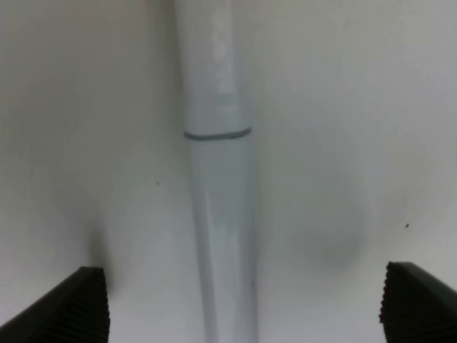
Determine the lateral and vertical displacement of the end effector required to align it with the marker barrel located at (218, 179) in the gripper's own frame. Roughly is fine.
Left by 1 centimeter / up by 3 centimeters.
